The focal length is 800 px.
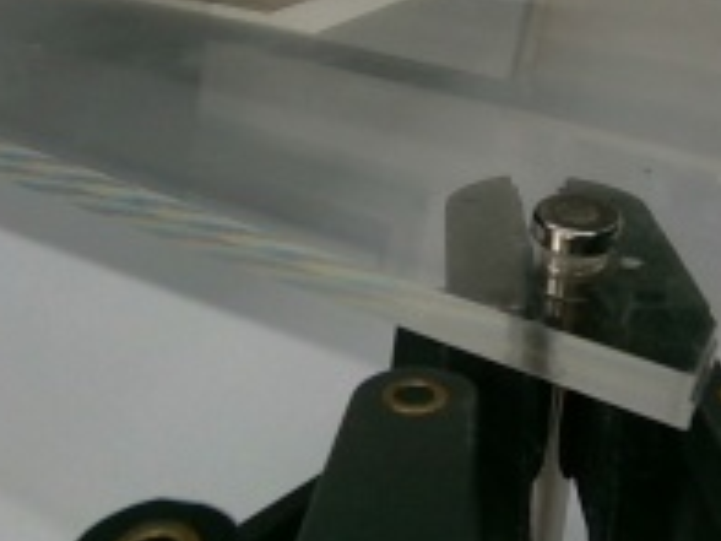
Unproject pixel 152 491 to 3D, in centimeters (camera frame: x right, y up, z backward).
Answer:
(-3.9, -4.2, -16.2)

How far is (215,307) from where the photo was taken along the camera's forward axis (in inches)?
7.45

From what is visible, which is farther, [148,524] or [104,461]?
[104,461]

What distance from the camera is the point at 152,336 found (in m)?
0.187

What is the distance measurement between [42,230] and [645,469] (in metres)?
0.184

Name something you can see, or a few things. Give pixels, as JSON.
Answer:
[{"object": "metal stud", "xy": [575, 226]}]

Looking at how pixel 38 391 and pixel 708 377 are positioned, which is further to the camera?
pixel 38 391

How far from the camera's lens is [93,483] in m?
0.166

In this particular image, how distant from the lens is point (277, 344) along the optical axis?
17.9cm

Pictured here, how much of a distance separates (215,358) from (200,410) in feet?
0.042

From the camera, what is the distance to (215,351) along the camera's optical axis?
181 millimetres

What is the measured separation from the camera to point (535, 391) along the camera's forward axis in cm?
7.9

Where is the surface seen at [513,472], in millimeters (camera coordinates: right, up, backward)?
(15, -20, -80)

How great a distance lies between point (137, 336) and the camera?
0.188 metres

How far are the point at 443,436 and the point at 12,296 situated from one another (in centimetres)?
16.5

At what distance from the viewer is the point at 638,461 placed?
0.074 meters
